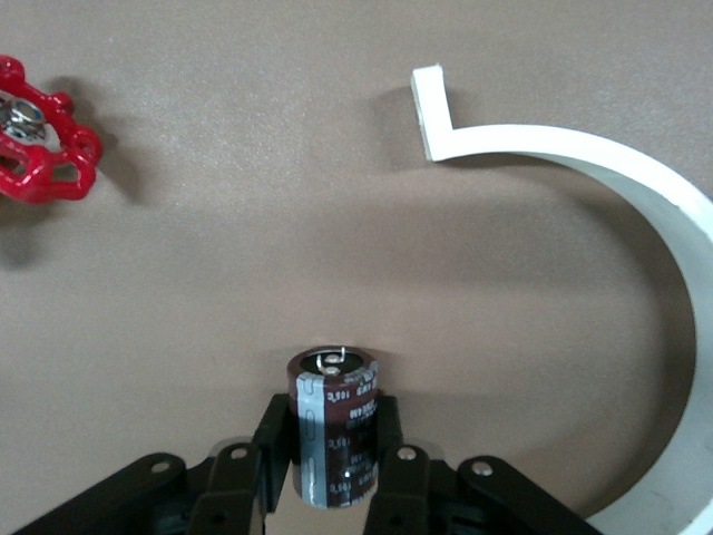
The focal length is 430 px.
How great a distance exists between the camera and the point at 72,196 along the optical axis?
137 millimetres

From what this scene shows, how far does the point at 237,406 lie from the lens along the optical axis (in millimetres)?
169

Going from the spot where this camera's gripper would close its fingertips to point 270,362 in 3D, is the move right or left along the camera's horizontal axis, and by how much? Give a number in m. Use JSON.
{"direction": "left", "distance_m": 0.024}

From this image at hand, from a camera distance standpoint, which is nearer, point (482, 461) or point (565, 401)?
point (482, 461)

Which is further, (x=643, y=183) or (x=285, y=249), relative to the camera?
(x=285, y=249)

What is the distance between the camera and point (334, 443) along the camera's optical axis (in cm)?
13.1

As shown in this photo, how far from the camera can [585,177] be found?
14.2 cm

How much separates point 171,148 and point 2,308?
0.314 ft

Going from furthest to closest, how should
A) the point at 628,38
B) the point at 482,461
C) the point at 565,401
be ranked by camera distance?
the point at 565,401, the point at 628,38, the point at 482,461

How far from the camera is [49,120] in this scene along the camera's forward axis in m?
0.14

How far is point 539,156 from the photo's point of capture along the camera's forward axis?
5.45 inches

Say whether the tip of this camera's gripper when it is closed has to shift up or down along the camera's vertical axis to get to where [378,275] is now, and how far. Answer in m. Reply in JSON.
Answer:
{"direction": "up", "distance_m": 0.061}

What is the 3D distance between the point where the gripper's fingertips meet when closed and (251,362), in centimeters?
4.2

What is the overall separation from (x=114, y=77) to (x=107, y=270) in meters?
0.07

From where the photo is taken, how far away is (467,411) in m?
0.16

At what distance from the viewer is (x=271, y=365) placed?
0.16 meters

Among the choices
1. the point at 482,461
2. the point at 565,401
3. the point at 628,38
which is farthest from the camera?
the point at 565,401

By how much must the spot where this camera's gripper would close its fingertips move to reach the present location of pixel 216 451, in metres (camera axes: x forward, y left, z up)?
(0.007, 0.047, -0.009)

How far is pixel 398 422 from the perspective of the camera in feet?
0.46

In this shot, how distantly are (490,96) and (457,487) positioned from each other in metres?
0.12

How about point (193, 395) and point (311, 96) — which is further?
point (193, 395)

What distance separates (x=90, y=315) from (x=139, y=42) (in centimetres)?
10.2

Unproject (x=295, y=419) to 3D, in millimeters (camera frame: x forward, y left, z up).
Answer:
(138, 21, -47)

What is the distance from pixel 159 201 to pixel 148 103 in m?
0.03

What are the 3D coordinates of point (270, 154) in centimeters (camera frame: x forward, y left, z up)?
(14.9, 3.1, 4.1)

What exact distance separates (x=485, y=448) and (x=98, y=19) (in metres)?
0.20

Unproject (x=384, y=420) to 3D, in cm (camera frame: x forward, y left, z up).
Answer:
(14.1, -0.8, -4.9)
